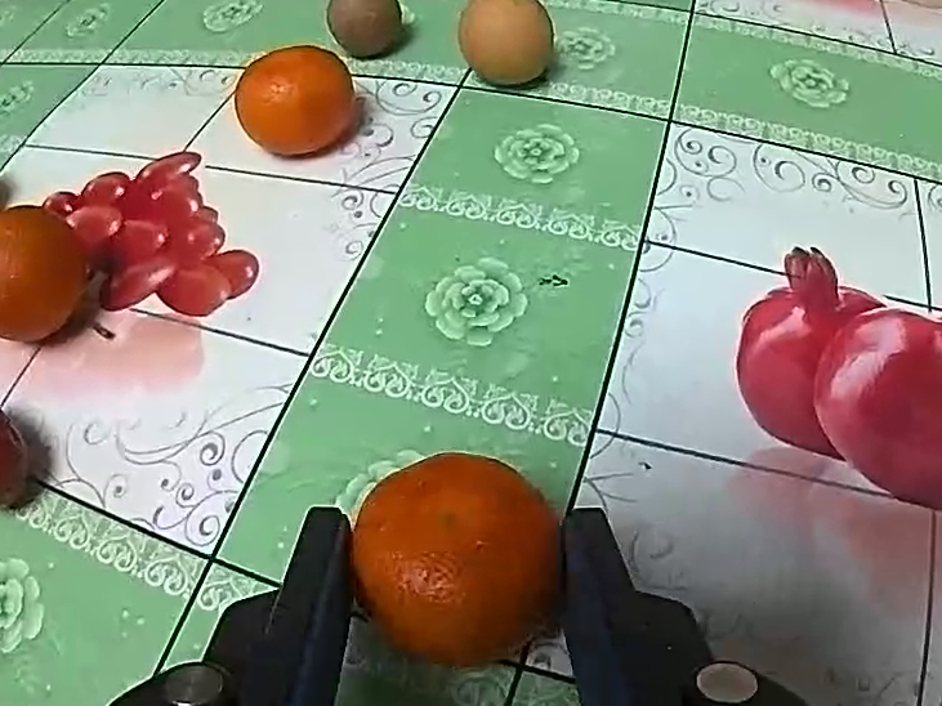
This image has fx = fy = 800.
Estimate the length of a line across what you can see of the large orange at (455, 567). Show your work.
Real size: about 3.1 cm
Edges: (455, 454), (455, 665)
Size in the image = 665 - 454 = 211 px
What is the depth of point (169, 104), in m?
0.229
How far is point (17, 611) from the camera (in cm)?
13.2
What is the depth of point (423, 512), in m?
0.108
